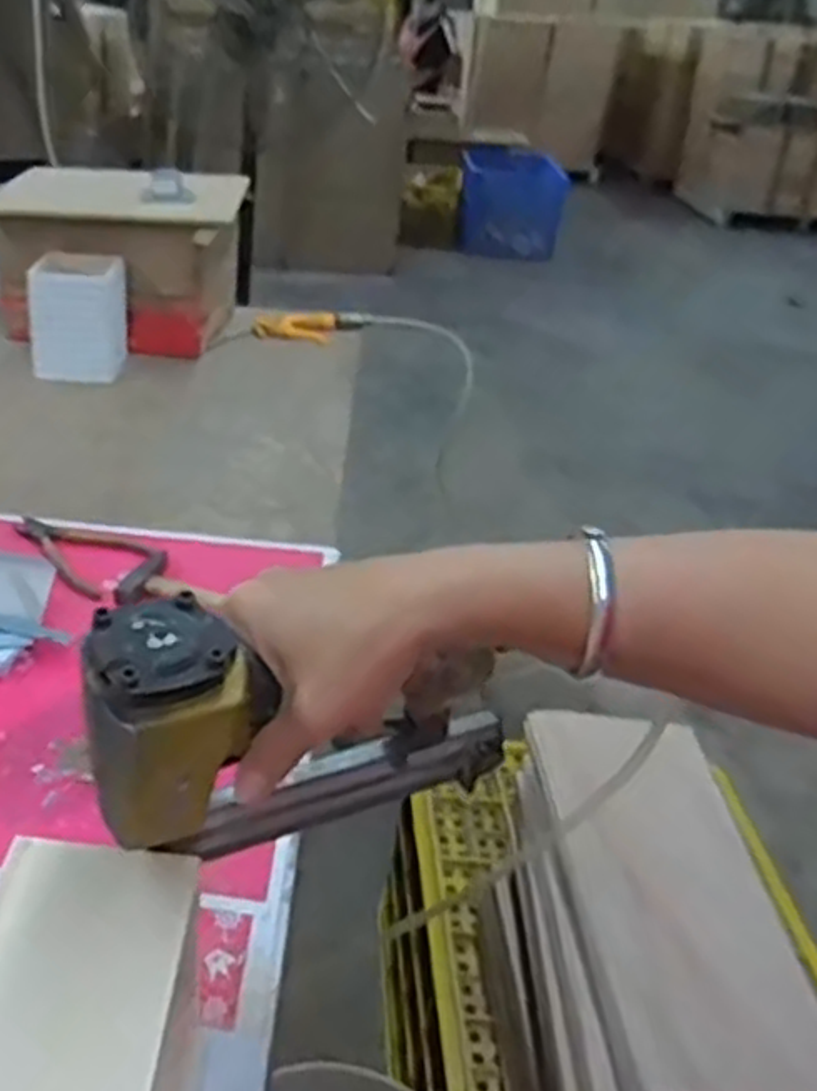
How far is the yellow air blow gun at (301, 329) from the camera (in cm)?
152.6
